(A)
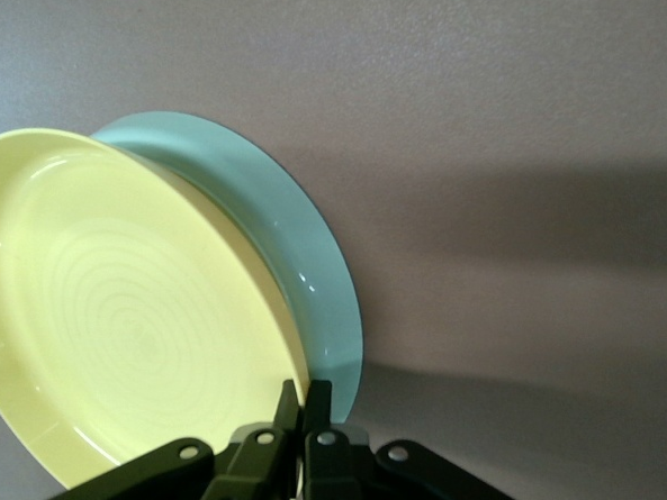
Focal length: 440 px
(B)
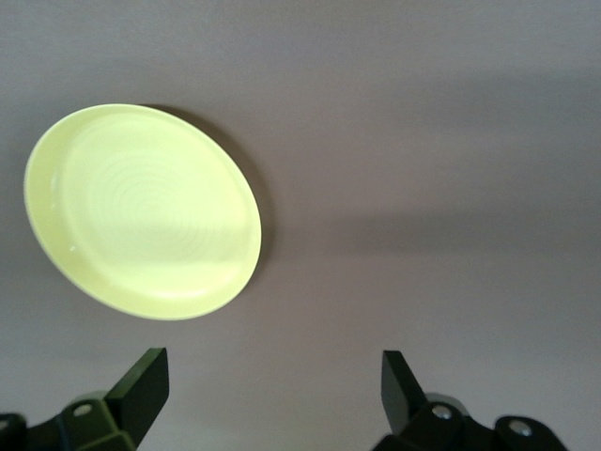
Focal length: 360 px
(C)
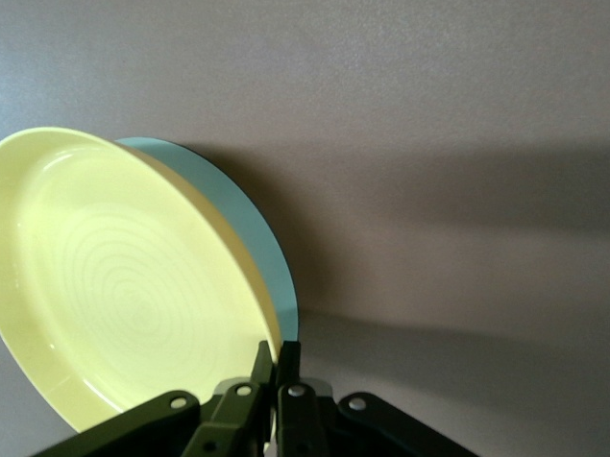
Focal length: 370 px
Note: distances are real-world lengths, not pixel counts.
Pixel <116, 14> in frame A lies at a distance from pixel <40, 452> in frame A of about 204 mm.
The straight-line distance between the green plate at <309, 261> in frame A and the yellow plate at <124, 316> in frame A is 91 mm.
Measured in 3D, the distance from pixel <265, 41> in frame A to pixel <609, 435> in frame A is 175 mm.
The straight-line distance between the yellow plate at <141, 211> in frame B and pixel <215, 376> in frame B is 193 mm.
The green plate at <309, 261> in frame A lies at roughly 164 mm from the camera.
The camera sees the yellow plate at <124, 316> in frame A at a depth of 192 mm.
